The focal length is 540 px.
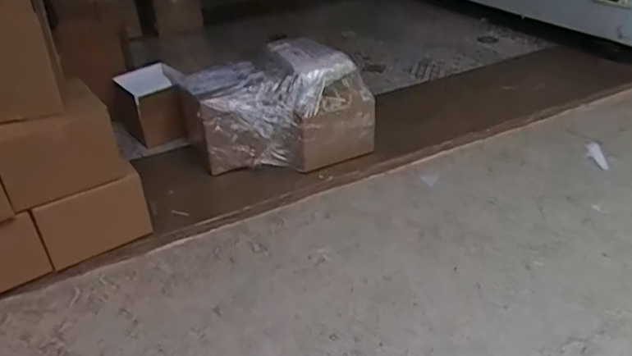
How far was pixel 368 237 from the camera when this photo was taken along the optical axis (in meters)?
1.336

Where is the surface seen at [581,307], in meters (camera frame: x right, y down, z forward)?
(0.551, 0.268, 1.121)

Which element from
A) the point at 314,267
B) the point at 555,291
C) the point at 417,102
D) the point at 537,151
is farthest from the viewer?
the point at 417,102

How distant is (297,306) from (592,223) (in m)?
0.796

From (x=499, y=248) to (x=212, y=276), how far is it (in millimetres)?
686

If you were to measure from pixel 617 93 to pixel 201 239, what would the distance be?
5.336 ft

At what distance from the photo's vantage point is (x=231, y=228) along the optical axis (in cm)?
141.2

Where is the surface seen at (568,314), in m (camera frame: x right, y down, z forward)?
(0.516, 0.279, 1.106)

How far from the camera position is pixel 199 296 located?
1224mm

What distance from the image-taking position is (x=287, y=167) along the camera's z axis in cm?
156.7

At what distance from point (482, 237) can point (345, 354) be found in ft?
1.604

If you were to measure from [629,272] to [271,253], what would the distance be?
0.822 metres

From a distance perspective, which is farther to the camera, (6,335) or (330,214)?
(330,214)

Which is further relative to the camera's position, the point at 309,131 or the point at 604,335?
the point at 309,131

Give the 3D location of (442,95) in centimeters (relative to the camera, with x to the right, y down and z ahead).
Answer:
(47.8, -31.1, 204.1)

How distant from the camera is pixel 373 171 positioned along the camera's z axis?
1.605 metres

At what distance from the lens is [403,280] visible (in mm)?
1222

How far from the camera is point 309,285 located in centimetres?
123.4

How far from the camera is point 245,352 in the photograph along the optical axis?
3.522ft

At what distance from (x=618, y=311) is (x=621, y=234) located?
0.973 ft

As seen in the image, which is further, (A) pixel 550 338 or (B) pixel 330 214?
(B) pixel 330 214

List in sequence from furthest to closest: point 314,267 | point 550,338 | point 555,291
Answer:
point 314,267
point 555,291
point 550,338

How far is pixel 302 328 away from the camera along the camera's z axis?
1.105m
